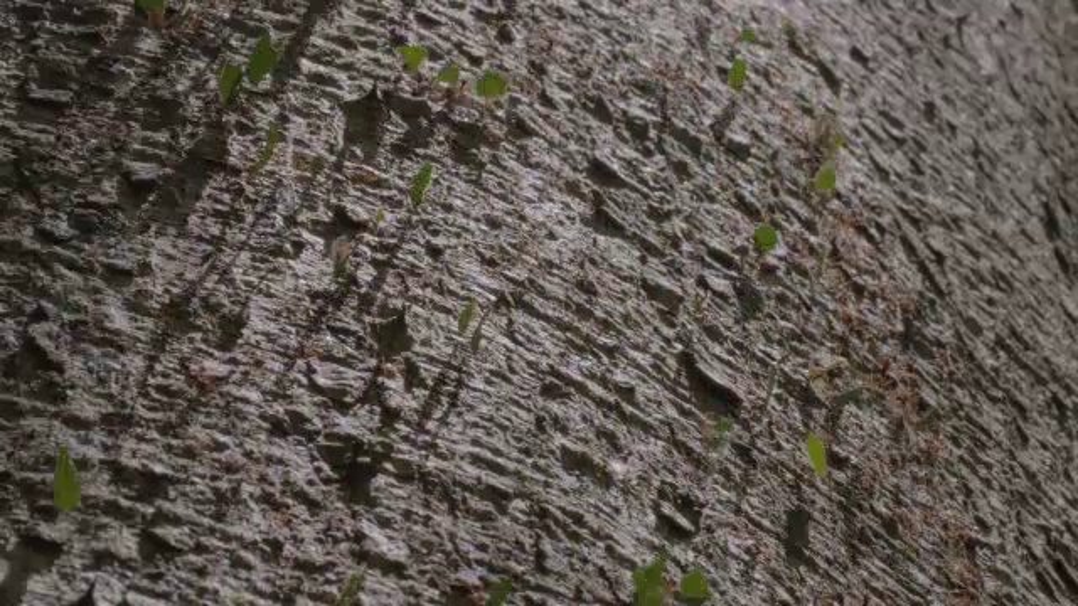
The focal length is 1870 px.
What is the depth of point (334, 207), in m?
0.516
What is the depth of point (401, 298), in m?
0.506
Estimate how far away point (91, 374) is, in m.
0.450
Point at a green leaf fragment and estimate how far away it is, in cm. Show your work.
Pixel: (64, 482)
Endpoints: (61, 445), (68, 510)
Size in pixels = sqrt((68 - 61)^2 + (510 - 445)^2) = 65 px
Actual size: about 1.5 cm
Depth = focal length * actual size / size in pixels = 1870 * 1.5 / 65 = 43.2 cm
